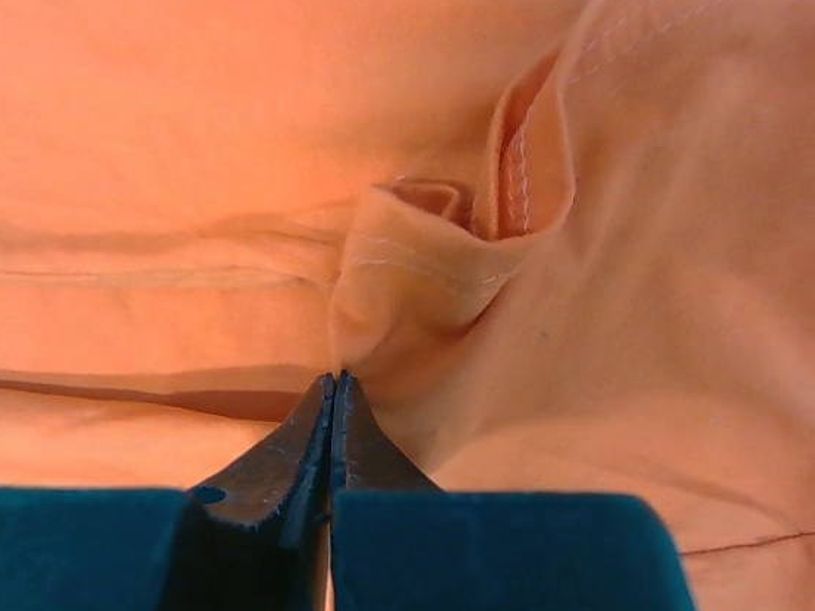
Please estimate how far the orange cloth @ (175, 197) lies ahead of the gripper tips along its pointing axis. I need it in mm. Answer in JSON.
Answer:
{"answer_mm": 38}
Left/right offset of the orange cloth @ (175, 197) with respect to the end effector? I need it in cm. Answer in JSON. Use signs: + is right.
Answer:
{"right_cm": -4.2}
